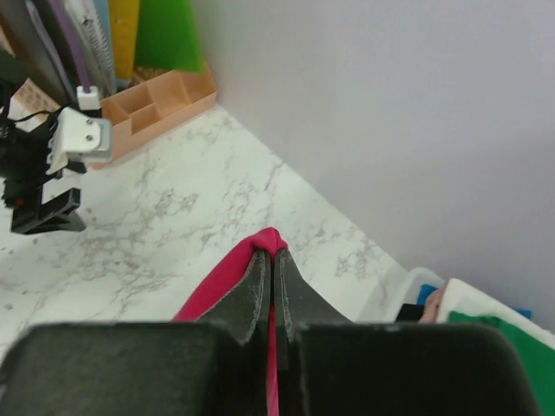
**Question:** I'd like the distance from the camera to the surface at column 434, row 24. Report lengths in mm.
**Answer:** That's 488mm.

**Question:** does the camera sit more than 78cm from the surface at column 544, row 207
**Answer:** no

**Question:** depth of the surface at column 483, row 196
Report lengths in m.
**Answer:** The surface at column 483, row 196 sits about 0.570m away.

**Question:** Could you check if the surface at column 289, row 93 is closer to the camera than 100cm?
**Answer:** yes

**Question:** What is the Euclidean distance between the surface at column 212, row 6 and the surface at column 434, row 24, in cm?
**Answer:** It comes to 44.9cm.

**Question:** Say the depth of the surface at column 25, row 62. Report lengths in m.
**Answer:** Maybe 0.601m.

